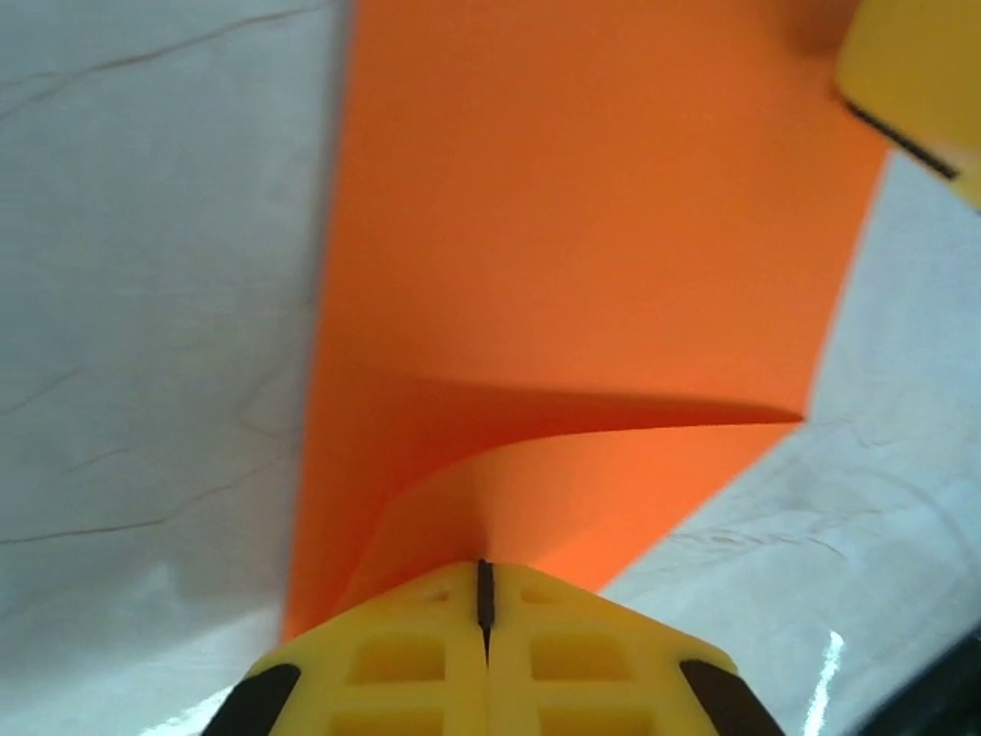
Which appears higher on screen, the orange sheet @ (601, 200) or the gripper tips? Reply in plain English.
In the picture, the orange sheet @ (601, 200) appears higher than the gripper tips.
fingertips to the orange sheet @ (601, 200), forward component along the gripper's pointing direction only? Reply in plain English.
The remaining forward travel before the fingers are even with the orange sheet @ (601, 200) is 3.0 cm.
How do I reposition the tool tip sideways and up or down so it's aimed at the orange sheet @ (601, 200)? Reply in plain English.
To center the orange sheet @ (601, 200) on the tool axis, the gripper moves 1.8 cm right and 5.5 cm up.
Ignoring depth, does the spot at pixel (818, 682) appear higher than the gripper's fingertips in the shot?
No.
